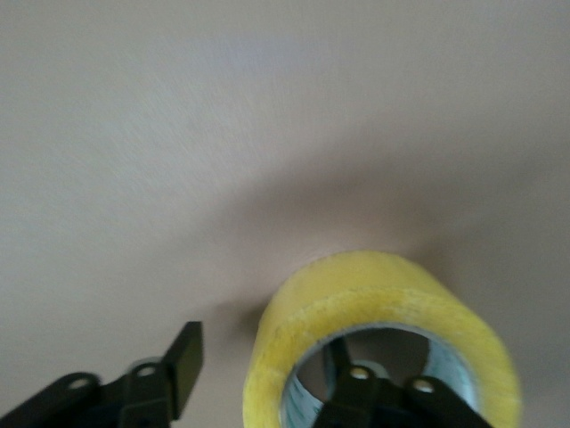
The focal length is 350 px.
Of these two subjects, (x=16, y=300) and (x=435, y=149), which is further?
(x=16, y=300)

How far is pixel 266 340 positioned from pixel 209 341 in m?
0.072

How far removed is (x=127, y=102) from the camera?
0.581 feet

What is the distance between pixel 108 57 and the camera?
6.85 inches

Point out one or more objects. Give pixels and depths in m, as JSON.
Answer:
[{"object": "yellowish tape roll", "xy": [356, 298], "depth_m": 0.127}]

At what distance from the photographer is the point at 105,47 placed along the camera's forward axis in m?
0.173

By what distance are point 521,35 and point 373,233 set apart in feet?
0.380

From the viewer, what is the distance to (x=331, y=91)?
0.170 meters

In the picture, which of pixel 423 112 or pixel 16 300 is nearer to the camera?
pixel 423 112

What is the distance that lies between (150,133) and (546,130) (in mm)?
198

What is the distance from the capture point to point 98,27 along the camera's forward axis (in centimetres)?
17.2

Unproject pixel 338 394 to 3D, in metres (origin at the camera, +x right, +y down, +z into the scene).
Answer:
(0.015, 0.053, 0.102)

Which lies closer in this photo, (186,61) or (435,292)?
(435,292)

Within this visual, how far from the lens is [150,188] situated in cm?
18.3

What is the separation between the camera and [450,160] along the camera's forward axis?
171 millimetres

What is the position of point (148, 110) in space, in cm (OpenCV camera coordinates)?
(-7.2, -5.4, 17.7)

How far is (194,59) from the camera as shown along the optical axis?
0.172 metres

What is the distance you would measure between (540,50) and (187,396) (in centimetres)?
21.9
